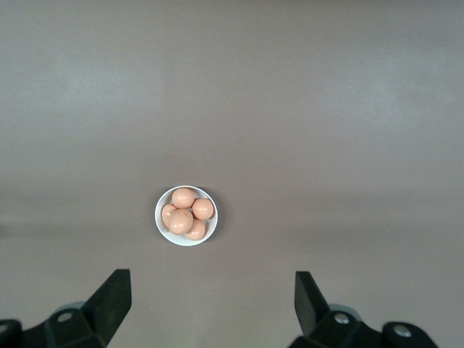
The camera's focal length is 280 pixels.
<question>How far left or right of the fingertips is the eggs at pixel x=182, y=197 (millimeters)? Positive means right.</question>
<answer>-81</answer>
<question>How far sideways must you move the gripper to be aligned with the bowl at pixel x=161, y=217 (millimeters)? Count right as positive.</question>
<answer>-126</answer>
